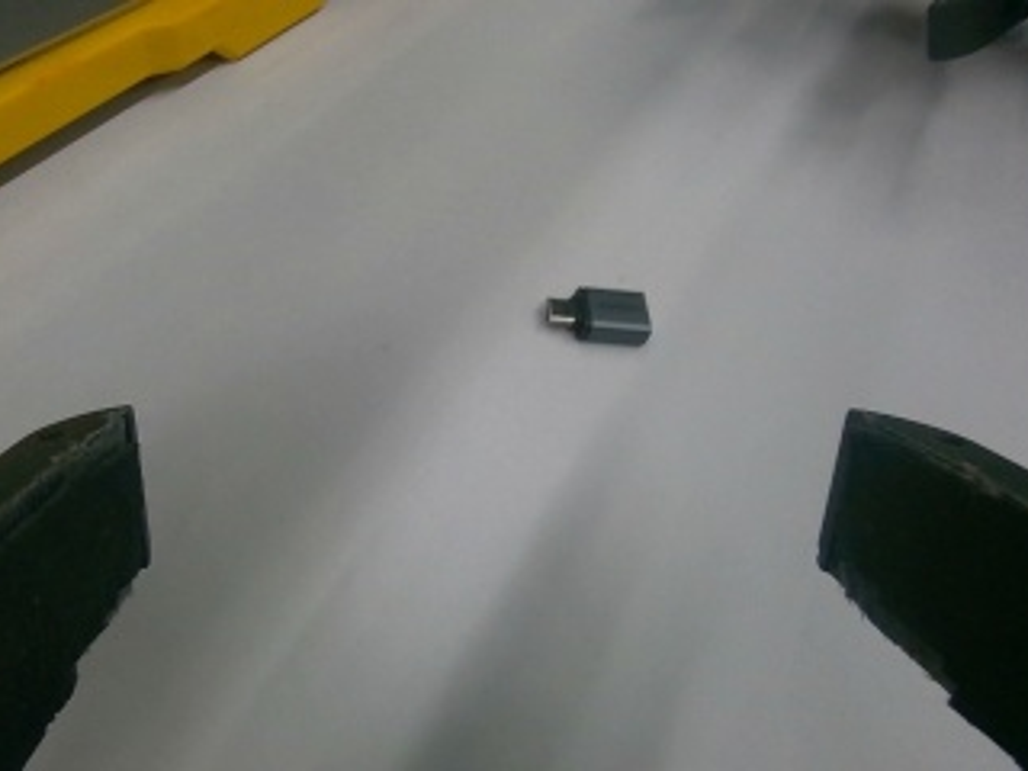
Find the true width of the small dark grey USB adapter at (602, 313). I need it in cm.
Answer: 1.4 centimeters.
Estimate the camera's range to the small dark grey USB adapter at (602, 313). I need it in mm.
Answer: 183 millimeters.
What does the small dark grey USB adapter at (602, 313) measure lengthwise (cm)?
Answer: 2.7 centimeters.
